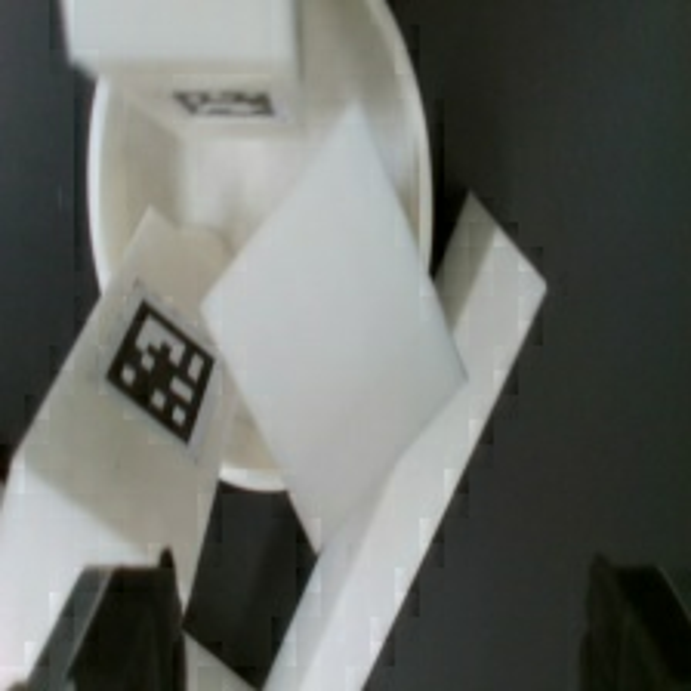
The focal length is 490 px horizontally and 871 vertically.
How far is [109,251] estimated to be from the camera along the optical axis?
0.486 feet

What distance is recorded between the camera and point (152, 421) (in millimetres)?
111

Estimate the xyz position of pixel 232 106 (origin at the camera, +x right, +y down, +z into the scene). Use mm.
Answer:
(-27, -30, 111)

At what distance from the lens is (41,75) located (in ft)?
0.525

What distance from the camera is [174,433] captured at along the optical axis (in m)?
0.113

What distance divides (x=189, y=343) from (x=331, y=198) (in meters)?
0.061

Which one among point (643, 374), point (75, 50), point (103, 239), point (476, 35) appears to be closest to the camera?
point (75, 50)

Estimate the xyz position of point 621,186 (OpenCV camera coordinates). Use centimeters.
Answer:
(10.0, -3.2, 18.1)

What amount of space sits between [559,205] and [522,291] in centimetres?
4.1

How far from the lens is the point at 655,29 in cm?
17.0

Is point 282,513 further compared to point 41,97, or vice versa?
point 282,513

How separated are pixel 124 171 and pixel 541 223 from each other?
0.477 feet

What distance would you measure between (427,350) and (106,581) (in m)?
0.056

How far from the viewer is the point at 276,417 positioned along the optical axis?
0.294ft

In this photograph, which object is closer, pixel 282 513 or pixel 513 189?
pixel 513 189

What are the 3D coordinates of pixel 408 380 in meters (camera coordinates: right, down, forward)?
(0.011, 0.004, 0.090)

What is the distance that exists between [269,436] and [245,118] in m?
0.058

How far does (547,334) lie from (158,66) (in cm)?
15.7

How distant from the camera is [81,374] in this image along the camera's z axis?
0.348 ft

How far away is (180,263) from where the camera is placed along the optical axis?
0.460 ft

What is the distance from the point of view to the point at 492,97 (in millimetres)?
171

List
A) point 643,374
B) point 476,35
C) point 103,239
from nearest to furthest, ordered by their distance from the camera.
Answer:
point 103,239 → point 476,35 → point 643,374
